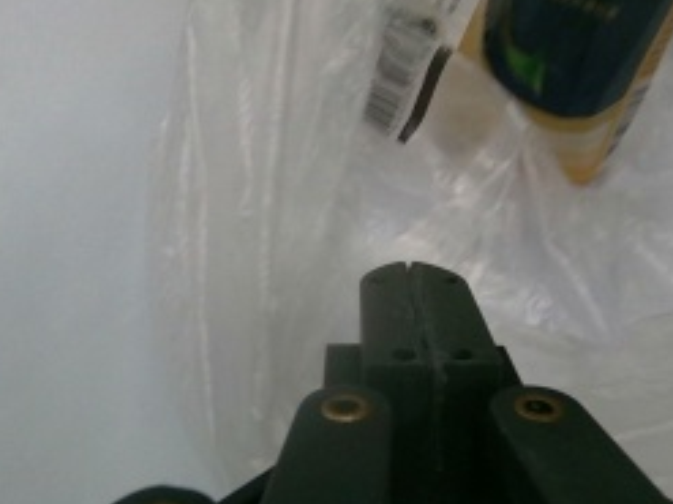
Q: Please report the distance between the lens and the bottle. Use mm. Reply in plain English. If it isn't there, say "null".
A: Relative to the camera, the bottle sits at a depth of 154 mm.
